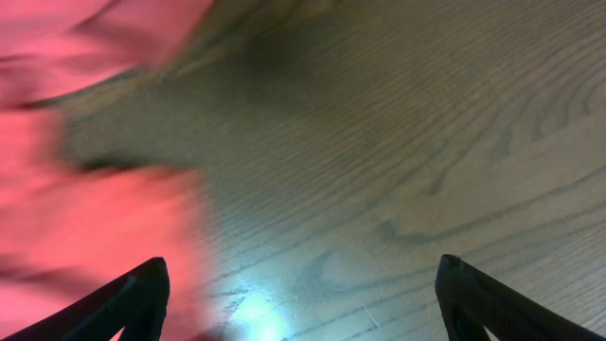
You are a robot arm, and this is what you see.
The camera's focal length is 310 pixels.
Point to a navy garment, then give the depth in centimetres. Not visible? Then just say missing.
missing
Give me the range from the camera to the red cloth at 95,189. Not visible? Then just say missing.
23.6 cm.
What's the z-distance of the surface at 342,319 from the camera?
25.5 cm.
